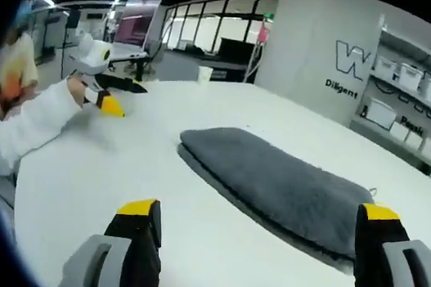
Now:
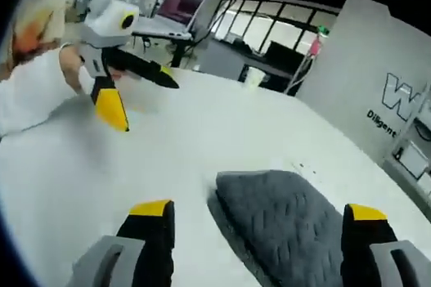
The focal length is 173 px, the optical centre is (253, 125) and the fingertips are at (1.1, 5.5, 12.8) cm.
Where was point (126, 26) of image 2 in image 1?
[106, 57]
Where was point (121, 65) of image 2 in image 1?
[105, 85]
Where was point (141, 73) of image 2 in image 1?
[120, 86]
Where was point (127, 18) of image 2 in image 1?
[106, 52]
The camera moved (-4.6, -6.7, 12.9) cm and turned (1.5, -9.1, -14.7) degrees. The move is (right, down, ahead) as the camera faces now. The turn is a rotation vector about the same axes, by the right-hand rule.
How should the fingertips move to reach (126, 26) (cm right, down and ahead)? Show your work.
Same point in image 1: (106, 57)
Lens distortion: too large to triangulate
Depth ≈ 15.6 cm
Right of the camera ≈ -17.0 cm
Down from the camera ≈ -13.4 cm
Offset = (right, down, depth) − fingertips = (-17.0, -13.4, 15.6) − (1.1, 5.5, 12.8) = (-18.1, -18.9, 2.8) cm
Between the fingers? no
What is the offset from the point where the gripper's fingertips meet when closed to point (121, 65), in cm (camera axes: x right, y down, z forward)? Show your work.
Same point in image 1: (105, 85)
Lens distortion: too large to triangulate
Depth ≈ 19.8 cm
Right of the camera ≈ -20.4 cm
Down from the camera ≈ -9.3 cm
Offset = (right, down, depth) − fingertips = (-20.4, -9.3, 19.8) − (1.1, 5.5, 12.8) = (-21.5, -14.8, 7.0) cm
Between the fingers? no
